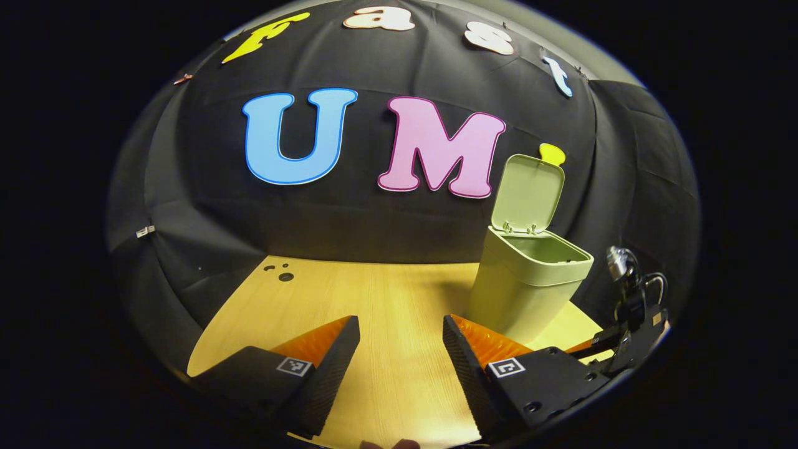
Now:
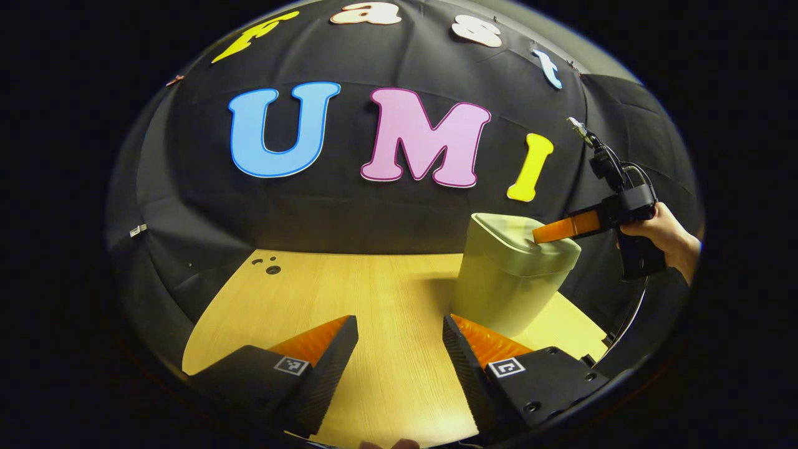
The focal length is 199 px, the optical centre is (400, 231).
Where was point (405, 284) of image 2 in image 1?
[419, 292]
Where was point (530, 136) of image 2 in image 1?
[543, 146]
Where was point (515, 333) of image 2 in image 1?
[526, 340]
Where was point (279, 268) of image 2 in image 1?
[292, 275]
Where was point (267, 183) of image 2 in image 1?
[282, 189]
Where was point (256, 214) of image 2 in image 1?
[270, 220]
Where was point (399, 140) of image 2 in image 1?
[416, 149]
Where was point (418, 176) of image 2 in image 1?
[434, 186]
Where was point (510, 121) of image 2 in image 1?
[524, 131]
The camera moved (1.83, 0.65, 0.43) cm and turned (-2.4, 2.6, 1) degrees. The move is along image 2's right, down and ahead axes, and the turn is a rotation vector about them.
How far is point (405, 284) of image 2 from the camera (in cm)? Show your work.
Same point in image 1: (419, 292)
Lens distortion: too large to triangulate
Depth by eye ≈ 55.8 cm
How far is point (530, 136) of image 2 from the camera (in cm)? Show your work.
Same point in image 1: (543, 146)
Lens distortion: too large to triangulate
Depth by eye ≈ 52.2 cm
